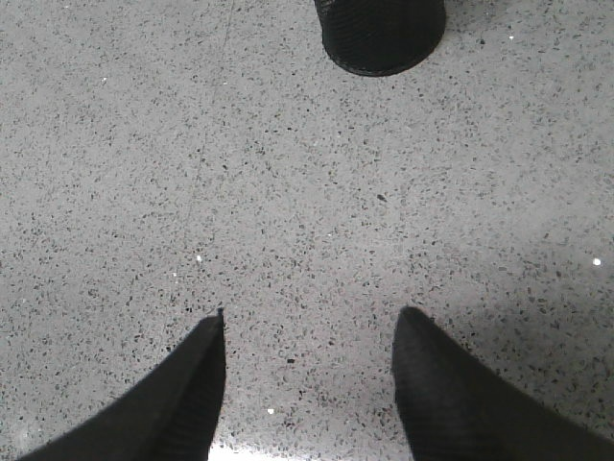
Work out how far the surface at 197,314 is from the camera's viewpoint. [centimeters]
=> around 27.7 centimeters
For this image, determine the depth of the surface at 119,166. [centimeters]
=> around 32.9 centimeters
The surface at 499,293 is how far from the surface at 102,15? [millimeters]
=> around 366 millimeters
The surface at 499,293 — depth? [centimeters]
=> around 24.3 centimeters
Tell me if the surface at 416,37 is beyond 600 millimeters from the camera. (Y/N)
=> N
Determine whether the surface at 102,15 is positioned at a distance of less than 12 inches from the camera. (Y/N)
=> N
